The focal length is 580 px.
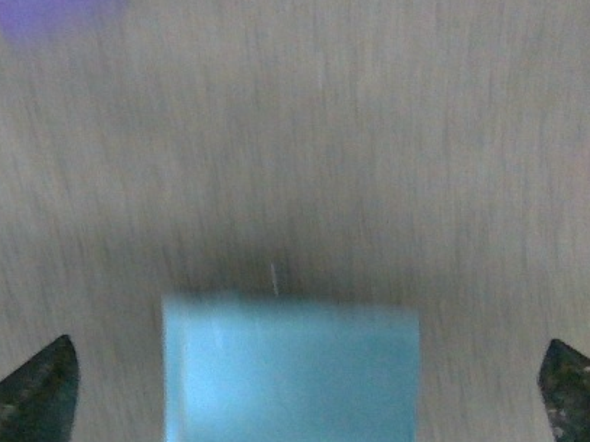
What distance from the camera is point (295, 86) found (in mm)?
299

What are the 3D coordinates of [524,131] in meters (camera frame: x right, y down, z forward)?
(0.122, -0.048, 0.322)

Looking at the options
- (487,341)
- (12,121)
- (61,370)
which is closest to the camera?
(61,370)

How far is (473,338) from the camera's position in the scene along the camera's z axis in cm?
28.5

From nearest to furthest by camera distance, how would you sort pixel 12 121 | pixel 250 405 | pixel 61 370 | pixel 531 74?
pixel 61 370, pixel 250 405, pixel 12 121, pixel 531 74

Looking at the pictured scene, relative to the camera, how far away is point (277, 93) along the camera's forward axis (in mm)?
296

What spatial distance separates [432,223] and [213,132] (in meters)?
0.118

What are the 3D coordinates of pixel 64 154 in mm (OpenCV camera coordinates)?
(-107, -31, 264)

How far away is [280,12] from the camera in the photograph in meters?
0.308

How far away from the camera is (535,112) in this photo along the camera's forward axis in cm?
32.7

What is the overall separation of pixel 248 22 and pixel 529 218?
17.7cm

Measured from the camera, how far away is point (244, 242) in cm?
27.2

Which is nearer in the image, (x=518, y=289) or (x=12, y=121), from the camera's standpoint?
(x=12, y=121)

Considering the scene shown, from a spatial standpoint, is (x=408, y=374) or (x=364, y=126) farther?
(x=364, y=126)

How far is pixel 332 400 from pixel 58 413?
7.8cm

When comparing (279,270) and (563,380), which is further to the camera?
(279,270)

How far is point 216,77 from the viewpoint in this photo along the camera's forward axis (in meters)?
0.291

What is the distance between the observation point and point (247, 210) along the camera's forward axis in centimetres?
27.7

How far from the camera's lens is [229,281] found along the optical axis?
266 millimetres

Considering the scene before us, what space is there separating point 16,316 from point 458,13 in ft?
0.911

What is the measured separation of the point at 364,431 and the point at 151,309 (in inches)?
5.42

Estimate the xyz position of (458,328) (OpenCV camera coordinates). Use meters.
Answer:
(0.079, 0.052, 0.285)

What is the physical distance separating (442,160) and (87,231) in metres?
0.181
